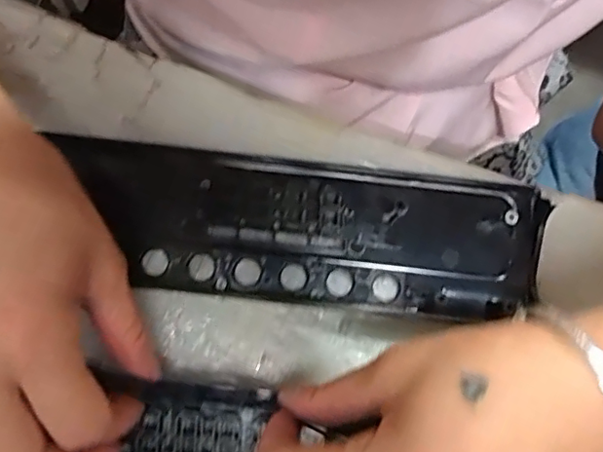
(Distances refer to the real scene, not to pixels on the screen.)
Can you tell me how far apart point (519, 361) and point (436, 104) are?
222 millimetres

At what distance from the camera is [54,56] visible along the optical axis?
283 mm

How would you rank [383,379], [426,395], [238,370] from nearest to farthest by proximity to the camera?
[426,395], [383,379], [238,370]

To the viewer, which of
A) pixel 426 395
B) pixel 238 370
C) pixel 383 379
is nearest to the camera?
pixel 426 395

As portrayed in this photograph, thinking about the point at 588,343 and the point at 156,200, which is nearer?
the point at 588,343

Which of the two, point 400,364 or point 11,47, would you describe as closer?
point 400,364

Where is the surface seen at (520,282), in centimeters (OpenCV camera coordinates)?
(10.3, 2.7, 26.2)

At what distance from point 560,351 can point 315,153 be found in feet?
0.480

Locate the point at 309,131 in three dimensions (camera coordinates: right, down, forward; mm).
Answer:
(4, -47, 279)

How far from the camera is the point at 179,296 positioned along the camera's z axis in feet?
0.864

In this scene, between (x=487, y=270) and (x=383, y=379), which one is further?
(x=487, y=270)

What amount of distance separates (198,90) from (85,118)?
57mm

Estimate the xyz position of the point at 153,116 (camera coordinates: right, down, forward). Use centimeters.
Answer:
(-7.4, -5.5, 27.8)

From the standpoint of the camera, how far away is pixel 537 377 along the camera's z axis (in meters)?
0.167

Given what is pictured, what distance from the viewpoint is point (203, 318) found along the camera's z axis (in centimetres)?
26.4

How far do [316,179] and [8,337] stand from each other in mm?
149

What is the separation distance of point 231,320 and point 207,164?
0.077 metres

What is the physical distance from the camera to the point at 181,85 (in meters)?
0.284

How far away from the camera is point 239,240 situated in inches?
10.51

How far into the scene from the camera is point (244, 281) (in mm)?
265

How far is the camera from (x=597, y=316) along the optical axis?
177mm

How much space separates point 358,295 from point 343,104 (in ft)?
0.390

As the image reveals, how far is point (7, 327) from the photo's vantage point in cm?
17.0
